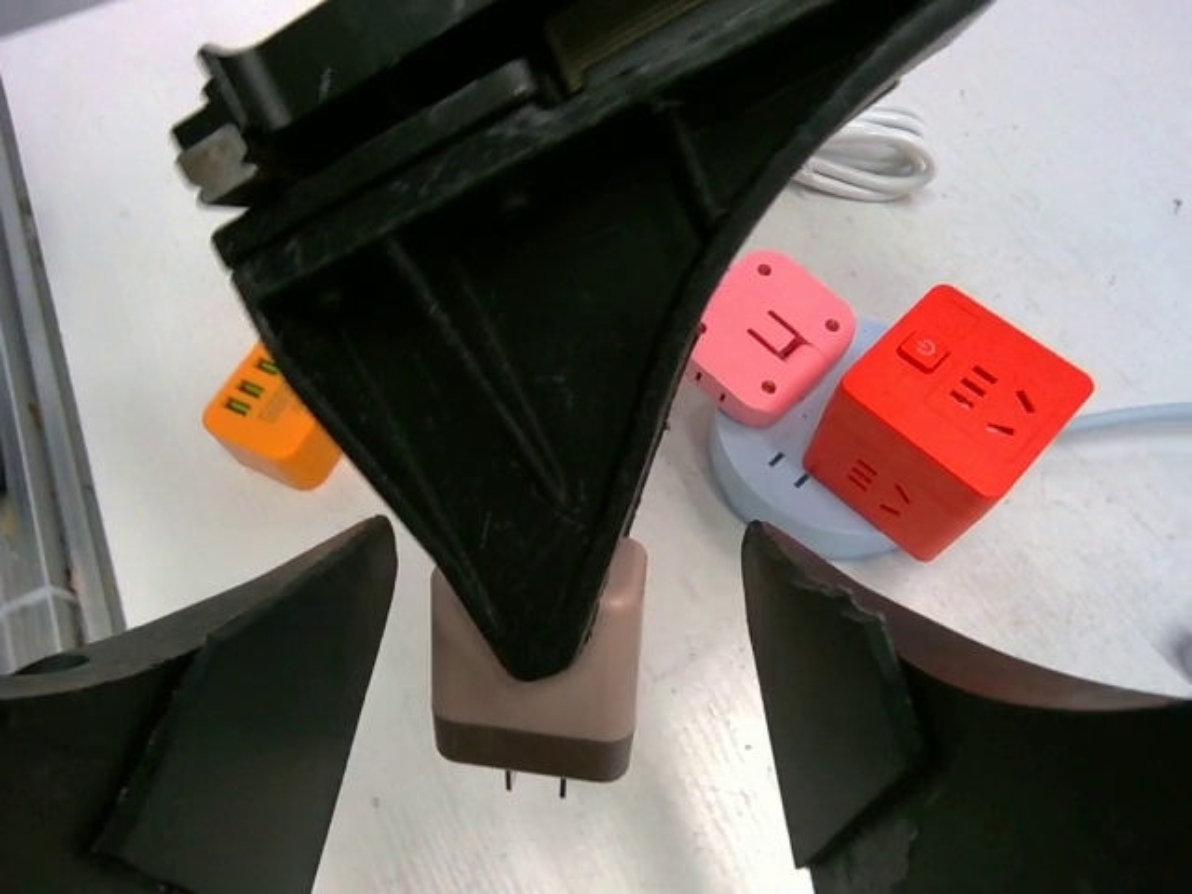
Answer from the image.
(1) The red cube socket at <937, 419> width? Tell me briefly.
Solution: Looks like 7.9 cm.
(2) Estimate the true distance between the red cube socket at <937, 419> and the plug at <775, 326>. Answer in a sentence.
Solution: It's about 8.5 cm.
